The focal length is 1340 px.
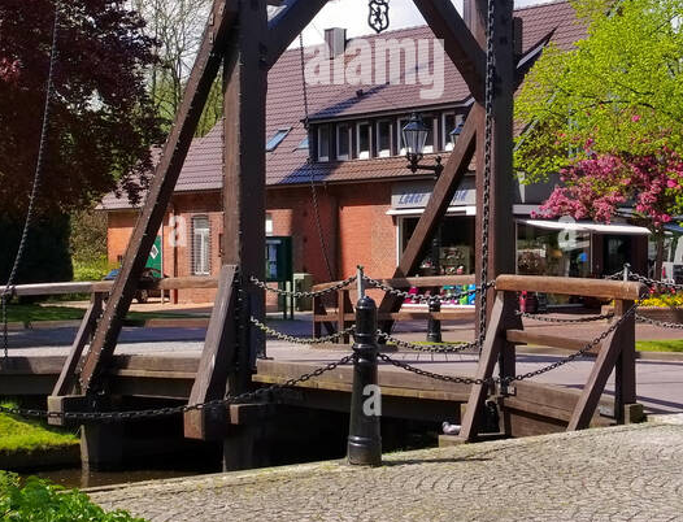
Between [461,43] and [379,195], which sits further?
[379,195]

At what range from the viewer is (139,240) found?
1247cm

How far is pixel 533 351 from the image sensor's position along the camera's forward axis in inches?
694

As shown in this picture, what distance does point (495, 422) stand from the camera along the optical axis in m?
11.2

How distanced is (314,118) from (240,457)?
27.0 meters

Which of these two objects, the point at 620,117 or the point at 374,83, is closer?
the point at 620,117

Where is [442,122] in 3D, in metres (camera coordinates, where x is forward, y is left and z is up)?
(35.38, -2.68, 3.69)

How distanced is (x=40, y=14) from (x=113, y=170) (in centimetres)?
387

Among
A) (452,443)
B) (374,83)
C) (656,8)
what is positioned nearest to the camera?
(452,443)

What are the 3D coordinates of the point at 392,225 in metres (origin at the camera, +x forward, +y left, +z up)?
(36.41, -1.40, 0.99)

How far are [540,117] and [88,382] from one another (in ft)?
38.8

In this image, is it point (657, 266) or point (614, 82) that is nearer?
point (614, 82)

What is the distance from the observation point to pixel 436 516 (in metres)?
7.10

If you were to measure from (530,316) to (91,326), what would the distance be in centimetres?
1378

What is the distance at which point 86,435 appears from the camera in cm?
1385

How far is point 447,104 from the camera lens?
114 ft

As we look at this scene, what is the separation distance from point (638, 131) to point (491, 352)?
11003mm

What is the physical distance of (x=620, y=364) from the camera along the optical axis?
34.2 ft

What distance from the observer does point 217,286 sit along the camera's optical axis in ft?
39.6

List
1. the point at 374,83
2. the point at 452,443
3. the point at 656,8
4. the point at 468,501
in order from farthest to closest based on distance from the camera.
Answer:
the point at 374,83 → the point at 656,8 → the point at 452,443 → the point at 468,501

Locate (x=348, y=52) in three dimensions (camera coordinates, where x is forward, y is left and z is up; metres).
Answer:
(40.41, -0.22, 6.36)

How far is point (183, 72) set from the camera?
44789mm

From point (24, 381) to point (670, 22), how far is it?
37.7ft
